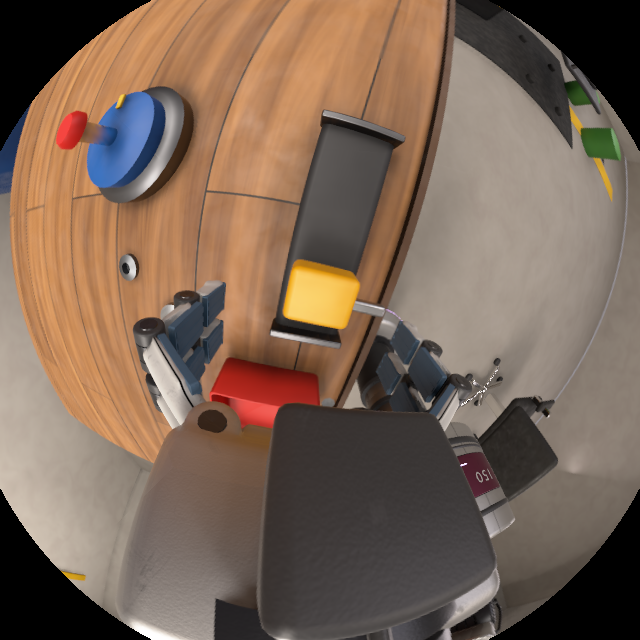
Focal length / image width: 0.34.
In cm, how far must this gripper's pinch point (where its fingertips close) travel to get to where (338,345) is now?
8.0

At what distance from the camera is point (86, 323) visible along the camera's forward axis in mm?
236

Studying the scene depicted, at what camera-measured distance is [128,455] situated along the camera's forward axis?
7.291ft

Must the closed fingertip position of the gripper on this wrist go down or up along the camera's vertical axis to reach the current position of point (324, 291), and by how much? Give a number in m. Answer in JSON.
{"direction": "up", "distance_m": 0.030}

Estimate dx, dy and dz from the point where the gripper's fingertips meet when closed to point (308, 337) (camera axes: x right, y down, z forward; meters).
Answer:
(-0.004, 0.009, 0.068)

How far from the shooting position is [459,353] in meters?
1.39

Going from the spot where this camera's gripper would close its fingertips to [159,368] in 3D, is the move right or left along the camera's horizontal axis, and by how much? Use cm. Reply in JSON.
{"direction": "left", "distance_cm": 4.8}

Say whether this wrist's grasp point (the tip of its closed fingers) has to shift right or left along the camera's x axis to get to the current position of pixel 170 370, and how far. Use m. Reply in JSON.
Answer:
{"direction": "left", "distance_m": 0.040}

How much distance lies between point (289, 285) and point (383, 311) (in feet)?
0.26

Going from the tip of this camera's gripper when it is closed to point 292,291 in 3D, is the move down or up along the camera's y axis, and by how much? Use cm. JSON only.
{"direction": "up", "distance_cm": 3.0}

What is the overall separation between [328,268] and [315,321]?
0.04 meters

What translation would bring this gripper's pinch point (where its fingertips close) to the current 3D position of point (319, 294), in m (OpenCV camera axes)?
(0.007, -0.027, 0.014)

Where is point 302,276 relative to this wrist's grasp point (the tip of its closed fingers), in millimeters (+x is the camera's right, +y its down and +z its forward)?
(-5, -40, 7)

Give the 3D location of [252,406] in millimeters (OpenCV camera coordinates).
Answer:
(-107, 137, 315)

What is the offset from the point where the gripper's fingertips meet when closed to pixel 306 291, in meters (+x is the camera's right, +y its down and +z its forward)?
(-0.002, -0.030, 0.013)

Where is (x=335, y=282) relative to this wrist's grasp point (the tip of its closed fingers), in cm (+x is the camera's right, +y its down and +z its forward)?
(1.9, -3.6, 1.1)

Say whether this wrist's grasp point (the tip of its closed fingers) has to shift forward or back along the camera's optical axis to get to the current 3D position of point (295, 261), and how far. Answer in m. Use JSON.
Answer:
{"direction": "forward", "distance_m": 0.028}

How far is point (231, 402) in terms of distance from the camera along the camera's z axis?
0.31 m

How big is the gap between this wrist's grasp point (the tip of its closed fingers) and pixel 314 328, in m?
0.08

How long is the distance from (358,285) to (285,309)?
6.0 cm
